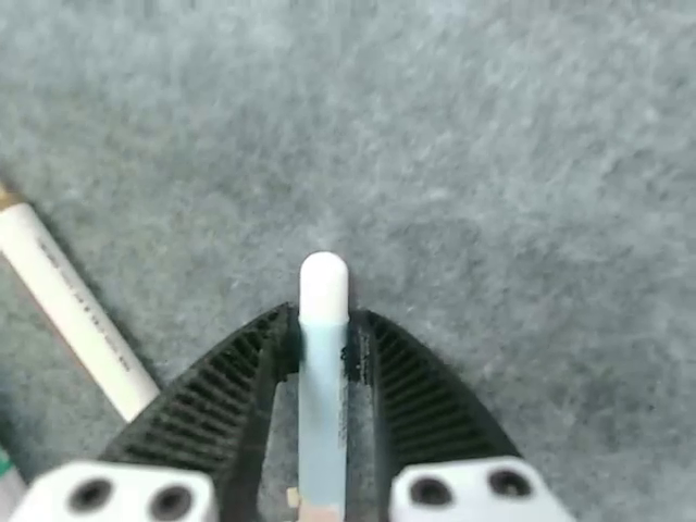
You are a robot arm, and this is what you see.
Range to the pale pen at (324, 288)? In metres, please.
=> Looks like 0.113 m.
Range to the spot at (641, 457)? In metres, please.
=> Looks like 0.119 m.
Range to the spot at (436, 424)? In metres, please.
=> Looks like 0.090 m.
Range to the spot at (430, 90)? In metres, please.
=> Looks like 0.104 m.
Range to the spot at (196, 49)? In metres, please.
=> Looks like 0.108 m.
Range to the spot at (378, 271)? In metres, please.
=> Looks like 0.115 m.
